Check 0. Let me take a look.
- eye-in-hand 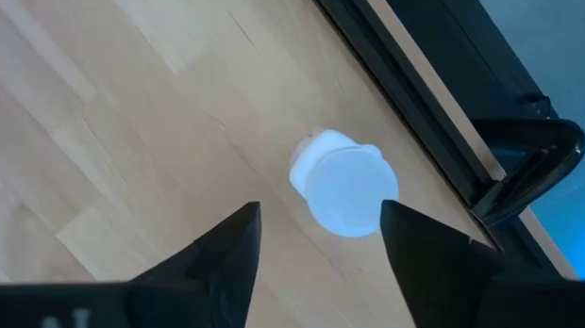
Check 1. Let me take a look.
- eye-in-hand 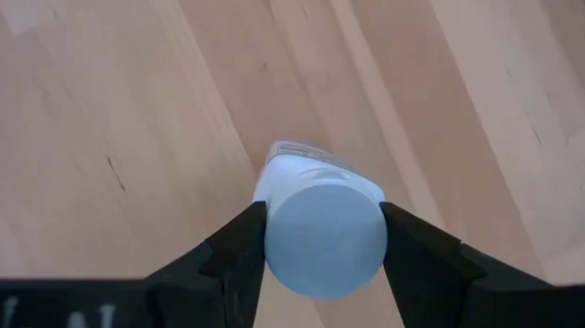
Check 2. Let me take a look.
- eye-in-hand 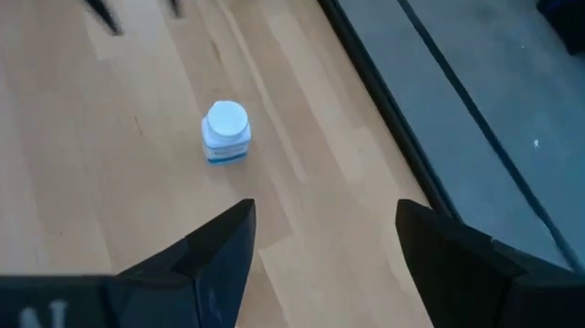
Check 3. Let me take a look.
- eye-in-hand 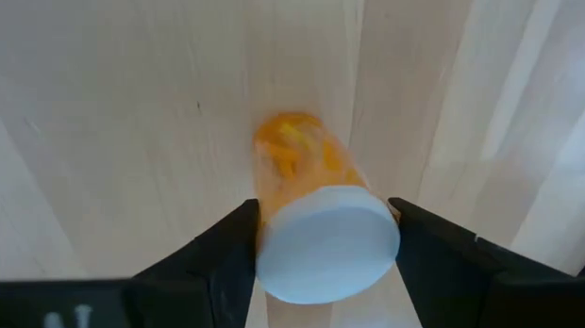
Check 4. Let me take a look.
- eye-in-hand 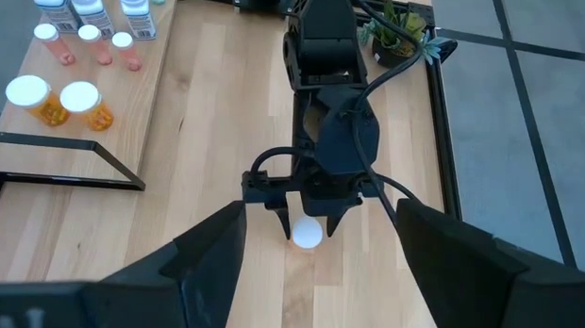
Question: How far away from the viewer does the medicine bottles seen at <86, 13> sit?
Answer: ~17.9 in

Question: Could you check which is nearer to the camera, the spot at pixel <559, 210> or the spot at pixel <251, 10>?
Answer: The spot at pixel <251, 10>

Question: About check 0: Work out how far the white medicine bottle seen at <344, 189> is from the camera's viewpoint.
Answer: ~5.0 in

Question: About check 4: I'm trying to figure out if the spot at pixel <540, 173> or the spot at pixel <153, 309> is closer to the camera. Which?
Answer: The spot at pixel <153, 309>

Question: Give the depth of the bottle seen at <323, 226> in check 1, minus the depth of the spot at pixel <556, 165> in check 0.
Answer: -2.9 in

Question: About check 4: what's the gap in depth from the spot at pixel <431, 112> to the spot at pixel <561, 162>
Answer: ~44.4 in

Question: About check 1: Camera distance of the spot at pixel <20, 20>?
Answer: ~6.9 in

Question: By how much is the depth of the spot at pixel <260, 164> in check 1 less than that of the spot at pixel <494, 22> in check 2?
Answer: 79.4 in

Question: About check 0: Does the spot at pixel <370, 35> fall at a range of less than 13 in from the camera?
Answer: Yes

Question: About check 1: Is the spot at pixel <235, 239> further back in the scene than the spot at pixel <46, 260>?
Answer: No

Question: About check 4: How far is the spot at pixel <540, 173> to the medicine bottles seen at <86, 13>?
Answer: ~84.0 in

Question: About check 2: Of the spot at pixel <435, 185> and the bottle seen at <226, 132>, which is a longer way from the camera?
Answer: The spot at pixel <435, 185>

